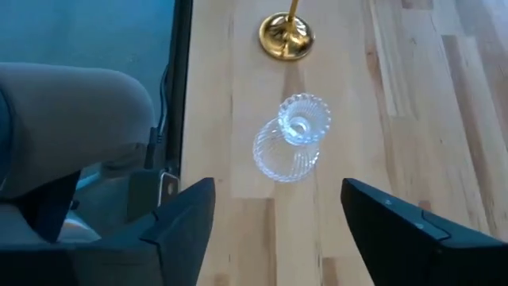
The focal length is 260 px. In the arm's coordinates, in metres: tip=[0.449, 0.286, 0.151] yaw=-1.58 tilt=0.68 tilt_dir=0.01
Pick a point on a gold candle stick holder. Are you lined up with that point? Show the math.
Gold candle stick holder: at (286, 36)
Going straight down, the gripper lands at: (272, 212)
Error right in the picture: about 0.018 m
Error up in the picture: about 0.197 m
Picture right, in the arm's axes = (cos(yaw), sin(yaw)) = (cos(-1.58), sin(-1.58)) = (-0.009, -1.000)
Picture up, in the arm's axes = (-sin(yaw), cos(yaw)) = (1.000, -0.009)
Move = error right * picture right + error up * picture up = 0.018 * (-0.009, -1.000) + 0.197 * (1.000, -0.009) = (0.197, -0.020) m
Target = tip + move = (0.449, 0.286) + (0.197, -0.020) = (0.646, 0.266) m
Distance to move = sqrt(0.197^2 + (-0.020)^2) = 0.198 m
Lined up (within 0.02 m)? 0.198 >= 0.02, so no
